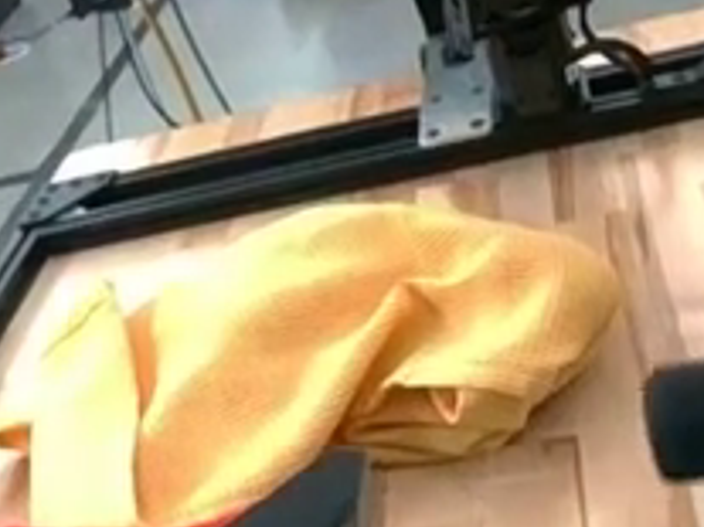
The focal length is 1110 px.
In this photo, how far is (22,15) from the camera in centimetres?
561.6

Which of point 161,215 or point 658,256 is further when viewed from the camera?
point 161,215

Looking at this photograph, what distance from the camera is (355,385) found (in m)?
0.603

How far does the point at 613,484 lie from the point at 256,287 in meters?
0.246

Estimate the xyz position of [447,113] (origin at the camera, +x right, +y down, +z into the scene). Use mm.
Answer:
(85, -130, 968)

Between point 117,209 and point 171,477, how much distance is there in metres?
0.476

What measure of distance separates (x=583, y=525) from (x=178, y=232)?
51.8 cm

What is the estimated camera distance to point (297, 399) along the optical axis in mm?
600

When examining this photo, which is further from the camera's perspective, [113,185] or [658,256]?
[113,185]

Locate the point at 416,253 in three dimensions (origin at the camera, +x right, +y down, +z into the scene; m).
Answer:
(0.041, -0.006, 0.679)

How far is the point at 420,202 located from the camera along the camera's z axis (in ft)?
2.975

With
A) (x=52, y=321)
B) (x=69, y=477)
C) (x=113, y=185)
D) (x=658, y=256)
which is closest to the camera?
(x=69, y=477)

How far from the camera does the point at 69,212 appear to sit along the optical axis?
1011 mm

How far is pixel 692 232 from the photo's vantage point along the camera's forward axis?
758mm

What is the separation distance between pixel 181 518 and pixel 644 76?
574 millimetres

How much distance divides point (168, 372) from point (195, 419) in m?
0.048

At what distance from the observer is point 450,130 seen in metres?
0.940

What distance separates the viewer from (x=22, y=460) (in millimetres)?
704

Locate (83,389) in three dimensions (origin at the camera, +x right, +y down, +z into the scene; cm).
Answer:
(-15.0, 7.2, 63.5)

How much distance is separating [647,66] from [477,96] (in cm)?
15.0

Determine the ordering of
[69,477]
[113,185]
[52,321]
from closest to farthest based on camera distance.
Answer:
[69,477], [52,321], [113,185]

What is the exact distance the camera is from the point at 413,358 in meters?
0.617

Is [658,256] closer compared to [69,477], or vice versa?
[69,477]
